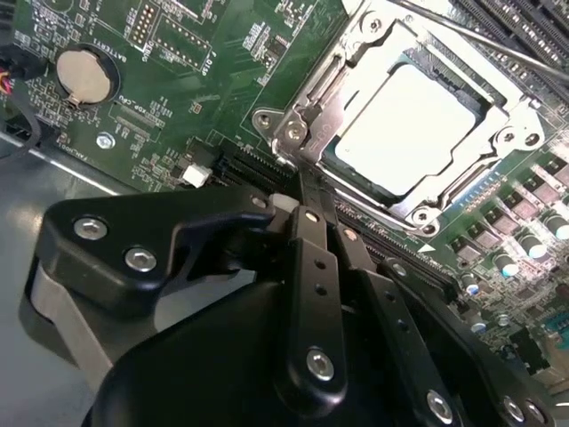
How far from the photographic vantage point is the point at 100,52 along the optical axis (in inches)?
5.15

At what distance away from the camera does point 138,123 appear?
147mm

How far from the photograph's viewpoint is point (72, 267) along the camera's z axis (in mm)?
66

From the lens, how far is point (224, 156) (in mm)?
139

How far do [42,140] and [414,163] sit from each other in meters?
0.154

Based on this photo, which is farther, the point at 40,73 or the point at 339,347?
the point at 40,73

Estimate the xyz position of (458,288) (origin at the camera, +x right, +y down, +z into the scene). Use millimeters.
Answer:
(90, 39, 180)

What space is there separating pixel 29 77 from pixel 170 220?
0.096 metres

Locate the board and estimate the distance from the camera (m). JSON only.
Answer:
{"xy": [178, 107], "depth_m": 0.142}

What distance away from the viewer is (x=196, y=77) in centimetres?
13.6

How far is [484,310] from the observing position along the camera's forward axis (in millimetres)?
198

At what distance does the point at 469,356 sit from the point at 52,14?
174 millimetres

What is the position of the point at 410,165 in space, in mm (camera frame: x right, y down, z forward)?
(52, -19, 143)

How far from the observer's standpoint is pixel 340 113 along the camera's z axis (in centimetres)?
13.3

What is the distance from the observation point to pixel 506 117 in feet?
0.431

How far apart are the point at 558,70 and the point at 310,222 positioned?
10.6 centimetres

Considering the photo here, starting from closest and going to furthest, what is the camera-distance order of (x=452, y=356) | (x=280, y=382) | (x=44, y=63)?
(x=280, y=382) < (x=452, y=356) < (x=44, y=63)

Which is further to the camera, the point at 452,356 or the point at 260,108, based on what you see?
the point at 260,108
